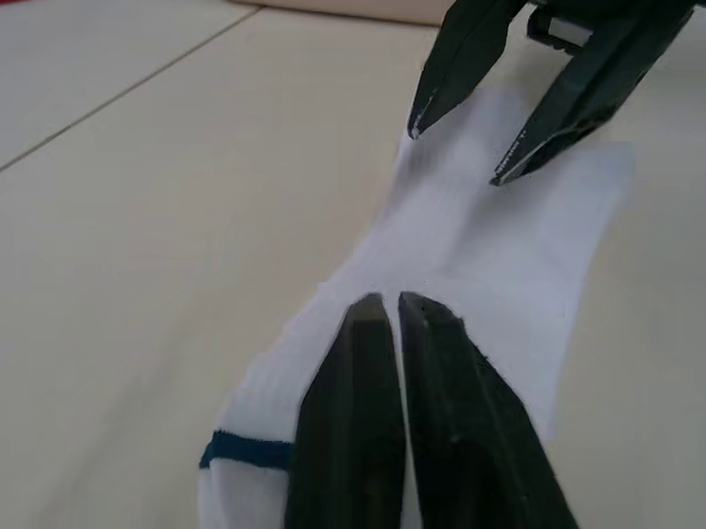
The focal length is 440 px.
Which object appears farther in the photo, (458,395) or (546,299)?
(546,299)

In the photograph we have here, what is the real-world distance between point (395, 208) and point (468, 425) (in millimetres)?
139

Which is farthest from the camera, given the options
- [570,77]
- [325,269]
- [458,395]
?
[325,269]

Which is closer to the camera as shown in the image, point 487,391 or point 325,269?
point 487,391

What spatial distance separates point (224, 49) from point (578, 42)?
25.5 centimetres

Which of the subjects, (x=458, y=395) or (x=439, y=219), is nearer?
(x=458, y=395)

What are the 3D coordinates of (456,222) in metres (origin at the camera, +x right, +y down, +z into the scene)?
(0.042, -0.016, 0.179)

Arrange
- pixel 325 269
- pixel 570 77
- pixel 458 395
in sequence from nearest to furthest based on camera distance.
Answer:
pixel 458 395
pixel 570 77
pixel 325 269

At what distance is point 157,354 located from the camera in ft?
0.496

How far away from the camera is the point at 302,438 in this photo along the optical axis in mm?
66

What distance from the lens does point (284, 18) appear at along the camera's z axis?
347 mm

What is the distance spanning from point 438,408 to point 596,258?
136 millimetres

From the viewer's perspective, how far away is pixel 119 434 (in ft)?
0.437

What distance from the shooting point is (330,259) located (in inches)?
6.92

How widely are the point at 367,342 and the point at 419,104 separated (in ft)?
0.291

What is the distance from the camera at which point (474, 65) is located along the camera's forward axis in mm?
145

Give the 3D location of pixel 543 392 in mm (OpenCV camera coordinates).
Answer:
(58, 40, 133)

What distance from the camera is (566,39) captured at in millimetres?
148

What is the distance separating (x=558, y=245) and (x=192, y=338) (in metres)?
0.143

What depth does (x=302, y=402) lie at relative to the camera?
0.246 ft

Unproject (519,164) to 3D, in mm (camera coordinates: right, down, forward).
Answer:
(47, -27, 123)

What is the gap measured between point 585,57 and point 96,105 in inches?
10.91

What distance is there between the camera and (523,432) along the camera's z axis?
6.1cm
